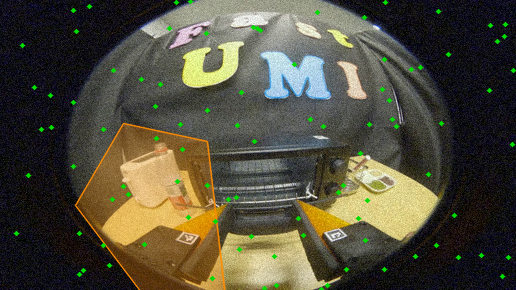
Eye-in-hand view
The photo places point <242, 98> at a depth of 53.5 centimetres.
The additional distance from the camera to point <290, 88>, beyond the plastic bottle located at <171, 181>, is 28.8 centimetres.
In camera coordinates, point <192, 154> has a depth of 23.7 centimetres.
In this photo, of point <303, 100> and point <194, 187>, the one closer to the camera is point <194, 187>.
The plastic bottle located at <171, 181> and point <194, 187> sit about 6.2 centimetres from each other.
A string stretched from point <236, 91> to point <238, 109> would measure 9.6 centimetres.
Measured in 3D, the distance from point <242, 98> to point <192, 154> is 40.7 centimetres.
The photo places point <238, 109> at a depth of 54.7 centimetres.
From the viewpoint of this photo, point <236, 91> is 52.7 centimetres away.
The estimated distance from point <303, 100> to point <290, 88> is 9.0 centimetres.
